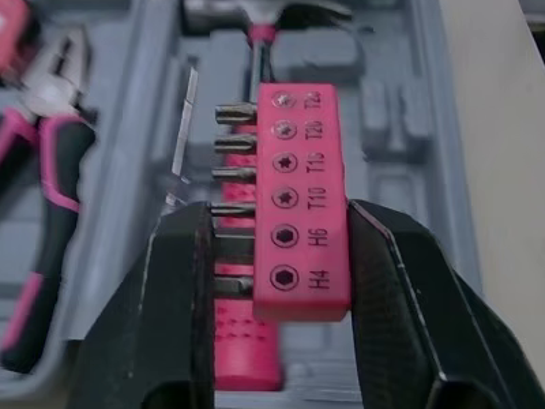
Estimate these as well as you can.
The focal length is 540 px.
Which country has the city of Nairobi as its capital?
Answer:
Kenya
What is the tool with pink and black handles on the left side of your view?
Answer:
It is a pair of pliers.
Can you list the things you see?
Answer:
I see a pink holder with screwdriver bits, pliers, a hammer, and a grey tool case on a pale surface, along with my black gripper fingers.
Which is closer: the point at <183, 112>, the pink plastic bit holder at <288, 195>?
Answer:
The pink plastic bit holder at <288, 195>
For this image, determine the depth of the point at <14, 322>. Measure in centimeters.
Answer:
About 16.4 cm
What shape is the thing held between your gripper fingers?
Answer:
It is a long rectangular block.
